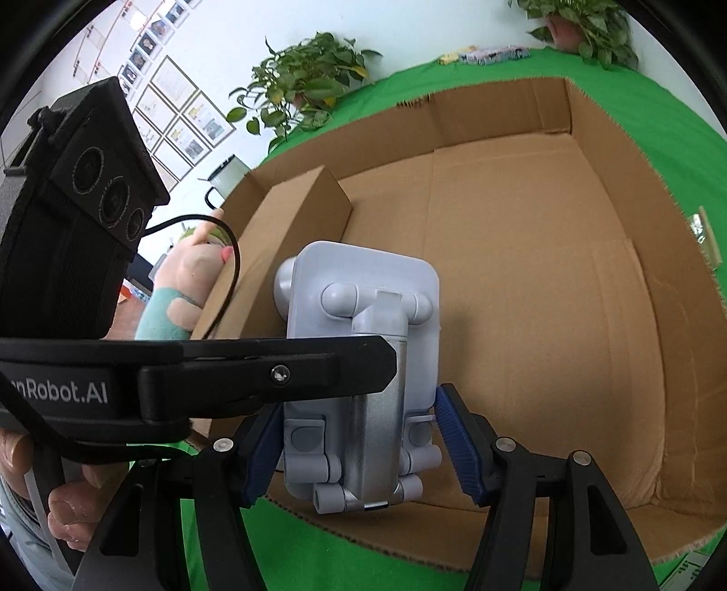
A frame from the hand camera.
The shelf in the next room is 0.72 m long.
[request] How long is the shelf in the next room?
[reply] 0.72 m
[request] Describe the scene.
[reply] A hand-held gripper holds a silver and grey folding device over an open cardboard box on a green surface. A pink plush toy and a mug are to the left, and leafy potted plants stand behind the box. Framed papers and photos hang on the white wall in the background.
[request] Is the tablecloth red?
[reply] No, it's green.
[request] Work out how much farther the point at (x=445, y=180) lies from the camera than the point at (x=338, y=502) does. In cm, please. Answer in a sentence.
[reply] How much farther the point at (x=445, y=180) is than the point at (x=338, y=502) from the camera: 17.2 cm.
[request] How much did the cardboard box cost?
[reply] The photo can't show what the box cost.
